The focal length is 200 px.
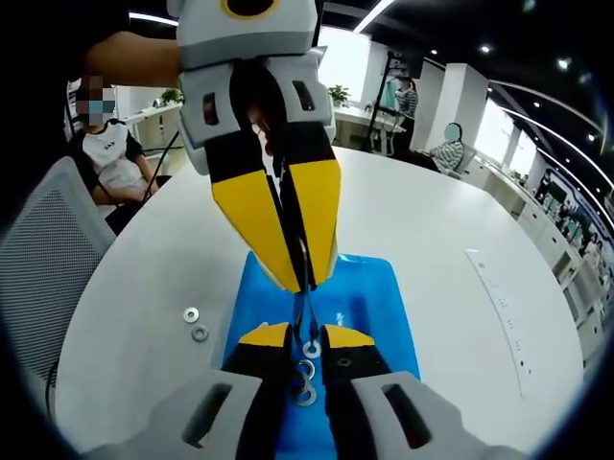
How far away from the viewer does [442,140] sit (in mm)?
2997

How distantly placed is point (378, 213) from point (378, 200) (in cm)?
4.6

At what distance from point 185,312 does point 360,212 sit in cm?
28.5

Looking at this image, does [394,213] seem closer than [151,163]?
Yes

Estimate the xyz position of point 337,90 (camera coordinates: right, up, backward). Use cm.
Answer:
(41.5, 208.3, -237.9)

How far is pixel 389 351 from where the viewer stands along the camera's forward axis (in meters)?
0.129

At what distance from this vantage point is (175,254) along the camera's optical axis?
20.2 cm

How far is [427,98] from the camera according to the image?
2953 millimetres

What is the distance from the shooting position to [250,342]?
0.081m

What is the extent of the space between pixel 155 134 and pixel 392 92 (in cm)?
351.4

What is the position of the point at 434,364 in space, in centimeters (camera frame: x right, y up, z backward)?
(12.5, -13.0, -14.2)

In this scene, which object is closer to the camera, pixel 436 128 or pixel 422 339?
pixel 422 339

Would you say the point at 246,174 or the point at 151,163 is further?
the point at 151,163

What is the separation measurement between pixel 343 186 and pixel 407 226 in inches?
5.81

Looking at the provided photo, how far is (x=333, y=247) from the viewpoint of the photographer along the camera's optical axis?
76 millimetres

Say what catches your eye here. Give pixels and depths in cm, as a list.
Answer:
- container (374, 307): 17.0 cm

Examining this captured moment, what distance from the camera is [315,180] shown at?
0.247 ft

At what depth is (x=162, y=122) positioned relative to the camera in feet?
7.426
